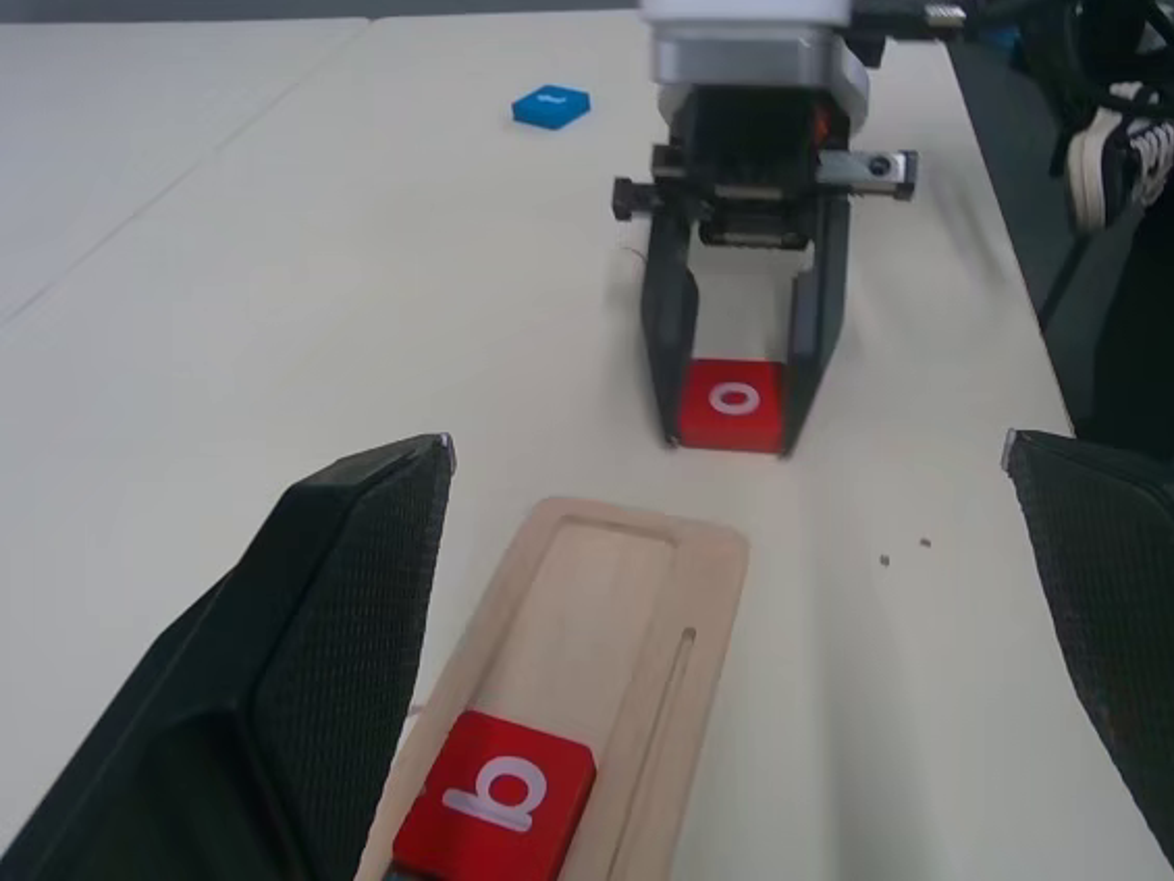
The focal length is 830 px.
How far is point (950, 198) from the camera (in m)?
0.358
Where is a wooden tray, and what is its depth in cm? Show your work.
Location: (593, 643)
Endpoints: (441, 677), (698, 744)
Size in pixels = √((698 - 441)² + (744 - 677)²) = 266 px
True size ≈ 6.1 cm
Depth = focal length · true size / size in pixels = 830 · 6.1 / 266 = 19.0 cm
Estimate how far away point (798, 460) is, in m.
0.238
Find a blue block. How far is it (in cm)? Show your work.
Location: (551, 107)
Endpoints: (512, 107), (589, 107)
Size in pixels = 589 - 512 = 77 px
True size ≈ 4.0 cm
Depth = focal length · true size / size in pixels = 830 · 4.0 / 77 = 43.1 cm
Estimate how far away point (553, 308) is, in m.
0.300
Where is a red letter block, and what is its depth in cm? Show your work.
Location: (495, 813)
Endpoints: (427, 784), (573, 833)
Size in pixels = √((573 - 427)² + (833 - 784)²) = 154 px
True size ≈ 2.9 cm
Depth = focal length · true size / size in pixels = 830 · 2.9 / 154 = 15.6 cm
